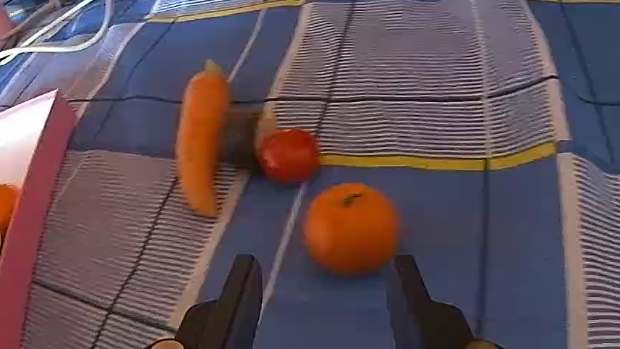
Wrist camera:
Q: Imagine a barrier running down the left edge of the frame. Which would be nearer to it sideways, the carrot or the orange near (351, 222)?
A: the carrot
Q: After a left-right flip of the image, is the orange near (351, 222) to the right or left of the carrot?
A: left
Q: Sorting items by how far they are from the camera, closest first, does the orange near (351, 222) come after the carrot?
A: no
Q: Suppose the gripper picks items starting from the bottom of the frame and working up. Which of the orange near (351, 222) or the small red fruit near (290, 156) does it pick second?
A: the small red fruit
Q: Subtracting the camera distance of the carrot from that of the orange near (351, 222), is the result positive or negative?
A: negative
